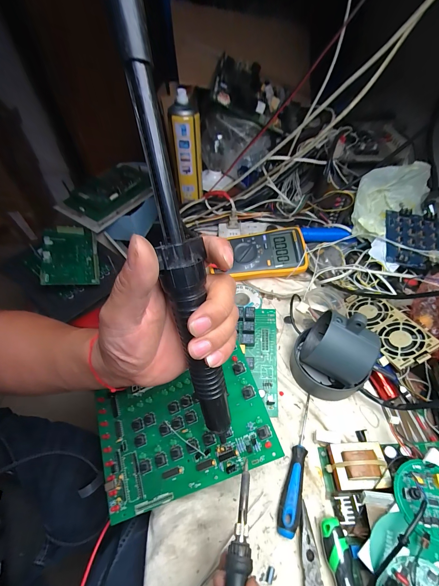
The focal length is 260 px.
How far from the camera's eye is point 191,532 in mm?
253

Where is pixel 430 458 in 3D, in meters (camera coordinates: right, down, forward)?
(0.235, 0.186, 0.256)

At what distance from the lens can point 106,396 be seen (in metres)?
0.354

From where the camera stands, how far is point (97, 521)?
0.366 meters

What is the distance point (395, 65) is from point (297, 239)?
50.0cm

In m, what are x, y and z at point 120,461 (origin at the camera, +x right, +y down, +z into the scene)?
(-0.120, 0.210, 0.304)

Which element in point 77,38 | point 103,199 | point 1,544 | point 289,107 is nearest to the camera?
point 1,544

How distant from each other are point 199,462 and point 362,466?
184 mm

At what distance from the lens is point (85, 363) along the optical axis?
22.7 centimetres

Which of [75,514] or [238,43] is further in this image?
[238,43]

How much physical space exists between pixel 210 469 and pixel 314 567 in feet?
0.447

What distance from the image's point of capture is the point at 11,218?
1344mm

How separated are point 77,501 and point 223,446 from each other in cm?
28.7

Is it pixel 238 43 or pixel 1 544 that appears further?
pixel 238 43

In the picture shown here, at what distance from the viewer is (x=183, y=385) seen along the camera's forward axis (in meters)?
0.315

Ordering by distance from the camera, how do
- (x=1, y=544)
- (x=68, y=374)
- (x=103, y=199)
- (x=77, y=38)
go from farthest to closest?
(x=77, y=38) > (x=103, y=199) > (x=1, y=544) > (x=68, y=374)

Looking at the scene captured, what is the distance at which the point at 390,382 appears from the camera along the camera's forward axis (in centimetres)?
35.4

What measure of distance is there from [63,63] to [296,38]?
2.885ft

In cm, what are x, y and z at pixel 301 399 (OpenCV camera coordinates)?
(11.9, 15.6, 35.1)

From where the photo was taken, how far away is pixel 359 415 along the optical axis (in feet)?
1.096

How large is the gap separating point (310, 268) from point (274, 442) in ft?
1.119

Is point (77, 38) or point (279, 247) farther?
point (77, 38)

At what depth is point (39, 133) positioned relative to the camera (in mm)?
1594
